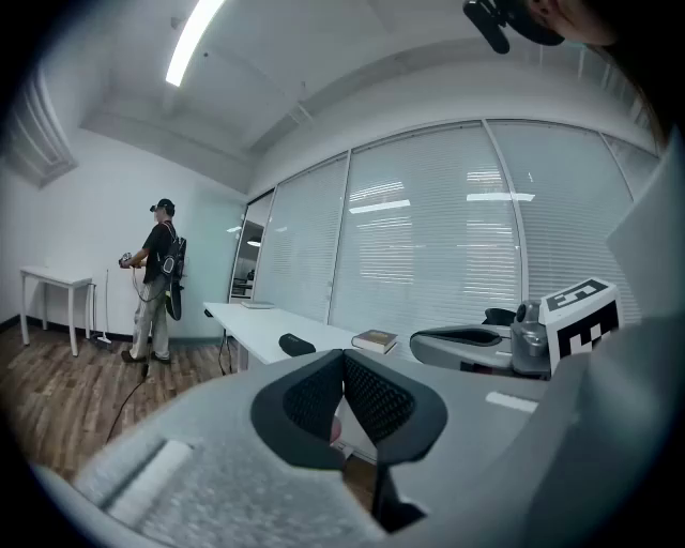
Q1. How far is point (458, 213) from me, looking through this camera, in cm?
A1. Approx. 77.3 centimetres

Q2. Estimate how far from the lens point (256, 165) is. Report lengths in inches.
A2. Approx. 100.6 inches

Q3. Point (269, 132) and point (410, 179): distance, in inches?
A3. Approx. 108.5 inches

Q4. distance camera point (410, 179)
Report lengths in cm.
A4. Approx. 96.2 centimetres

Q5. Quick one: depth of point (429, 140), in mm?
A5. Approx. 916 millimetres

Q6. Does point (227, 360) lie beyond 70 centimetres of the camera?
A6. Yep

